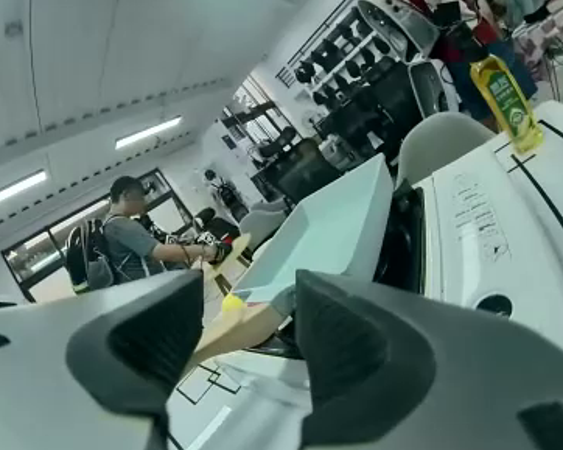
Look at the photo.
[request] What is the depth value of the point at (x=108, y=119)? [cm] Digits only.
[reply] 219
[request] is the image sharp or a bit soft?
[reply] a bit soft and grainy
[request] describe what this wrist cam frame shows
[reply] A tilted view past two dark gripper fingers of a white table with a pale blue tray and a bottle of yellow liquid, with a person wearing a backpack and shelves in the room behind.
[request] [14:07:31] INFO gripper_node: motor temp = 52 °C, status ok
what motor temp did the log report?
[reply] 52 °C
[request] Does the point at (x=80, y=217) lie farther from the camera than the point at (x=360, y=50)? Yes or no?
[reply] yes
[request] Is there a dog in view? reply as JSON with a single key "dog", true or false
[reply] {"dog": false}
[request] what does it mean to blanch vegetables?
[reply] boil briefly, then chill in ice water
[request] Who is nearer to the camera, the point at (x=50, y=284) or the point located at (x=338, y=220)?
[reply] point located at (x=338, y=220)
[request] What distance is the point at (x=47, y=22) from the camera at? [cm] Digits only.
[reply] 75
